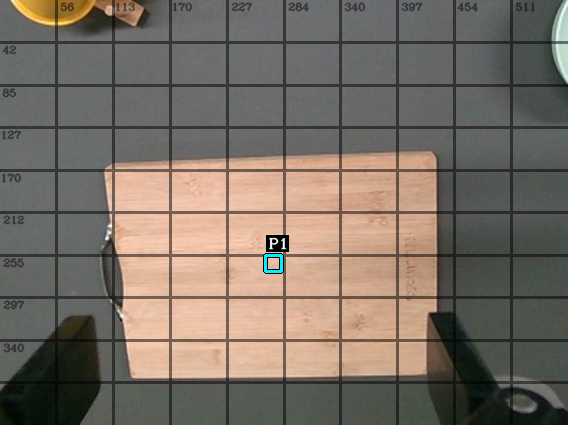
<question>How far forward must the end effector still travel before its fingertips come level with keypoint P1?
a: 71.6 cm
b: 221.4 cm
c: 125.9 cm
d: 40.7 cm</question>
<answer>d</answer>
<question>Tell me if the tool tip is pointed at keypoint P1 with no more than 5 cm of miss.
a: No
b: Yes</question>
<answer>a</answer>
